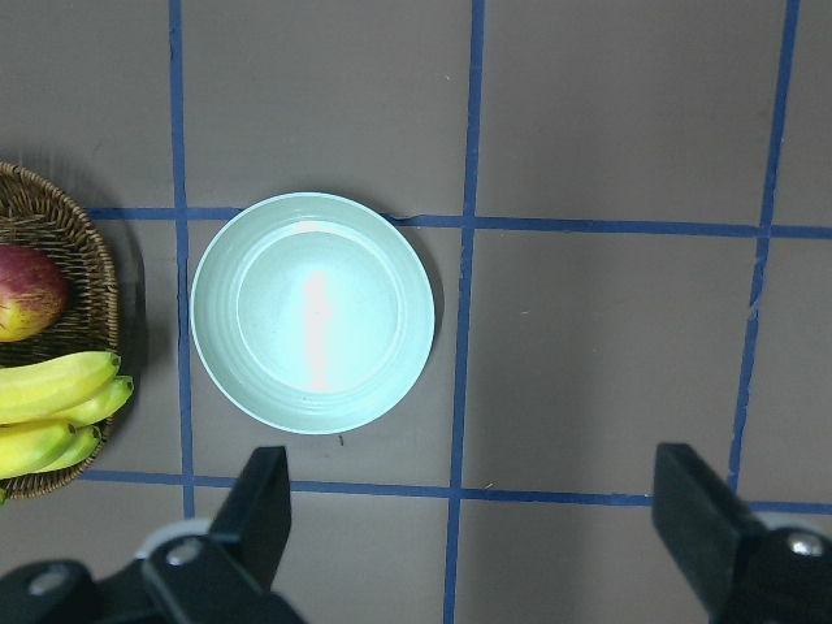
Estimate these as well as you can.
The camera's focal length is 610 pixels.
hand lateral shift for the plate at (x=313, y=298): 11.4 centimeters to the left
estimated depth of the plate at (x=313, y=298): 50.8 centimeters
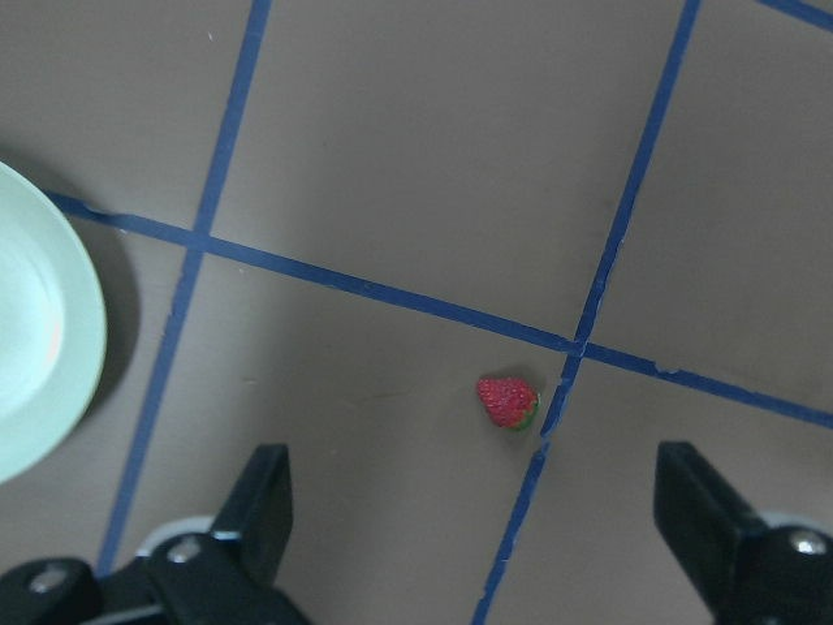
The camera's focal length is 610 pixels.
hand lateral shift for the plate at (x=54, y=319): 22.4 centimeters to the left
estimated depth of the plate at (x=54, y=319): 33.8 centimeters
